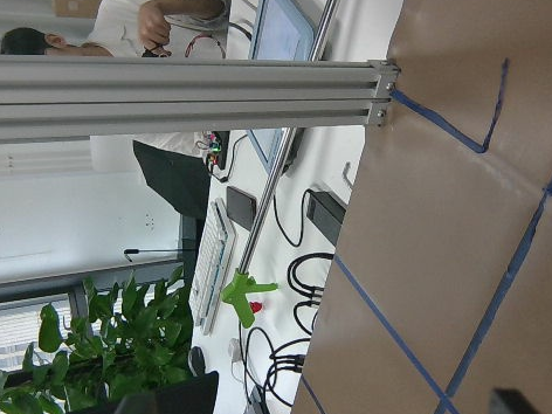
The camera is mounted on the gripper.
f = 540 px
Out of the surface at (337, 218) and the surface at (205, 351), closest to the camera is the surface at (337, 218).
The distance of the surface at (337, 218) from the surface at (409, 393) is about 276 millimetres.
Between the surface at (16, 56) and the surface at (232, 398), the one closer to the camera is the surface at (16, 56).
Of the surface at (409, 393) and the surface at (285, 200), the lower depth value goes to the surface at (409, 393).
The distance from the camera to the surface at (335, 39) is 800 millimetres.
